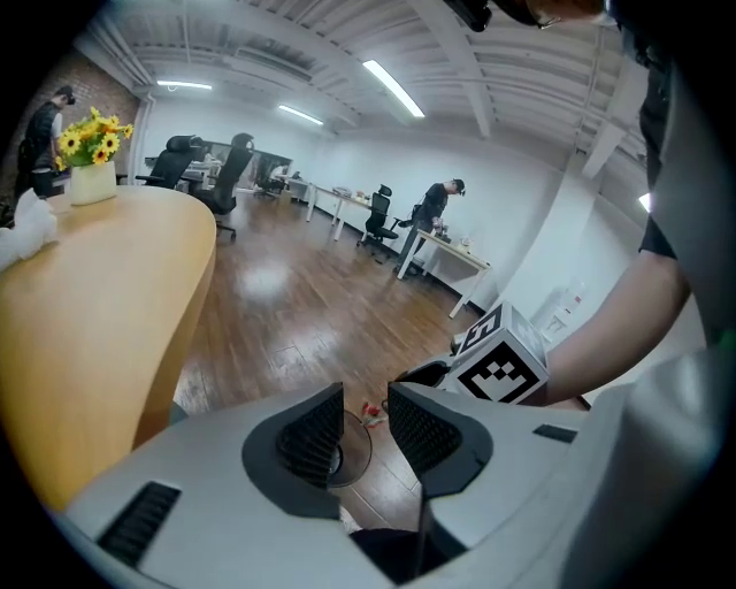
How far apart are the spot at pixel (385, 253) and the spot at pixel (296, 312) in real space, point to point?
Answer: Looks like 2.48m.
For this image, determine the depth of the spot at pixel (382, 192).
Answer: Roughly 2.86m from the viewpoint.
the depth at the spot at pixel (385, 253)?
Answer: The depth is 3.28m.
Is the spot at pixel (482, 213) nearer the camera than the spot at pixel (296, 312), or is it the reverse?
Answer: The spot at pixel (296, 312) is nearer the lens.
